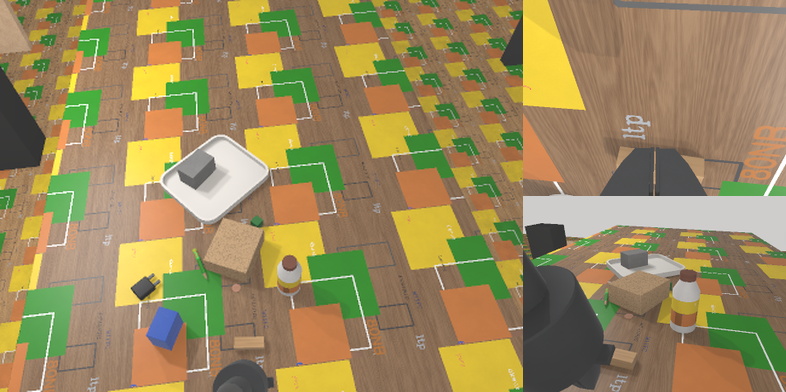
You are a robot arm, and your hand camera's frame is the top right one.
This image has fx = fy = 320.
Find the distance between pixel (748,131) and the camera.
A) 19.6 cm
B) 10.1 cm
A) 19.6 cm
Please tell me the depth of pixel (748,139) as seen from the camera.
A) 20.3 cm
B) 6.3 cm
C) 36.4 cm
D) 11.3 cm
A) 20.3 cm
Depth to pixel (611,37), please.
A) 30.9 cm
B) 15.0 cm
B) 15.0 cm
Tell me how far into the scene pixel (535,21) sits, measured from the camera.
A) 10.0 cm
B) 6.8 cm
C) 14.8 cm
C) 14.8 cm
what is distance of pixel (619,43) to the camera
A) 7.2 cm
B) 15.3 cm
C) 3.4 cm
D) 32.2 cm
B) 15.3 cm
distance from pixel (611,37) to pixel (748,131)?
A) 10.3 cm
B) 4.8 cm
A) 10.3 cm
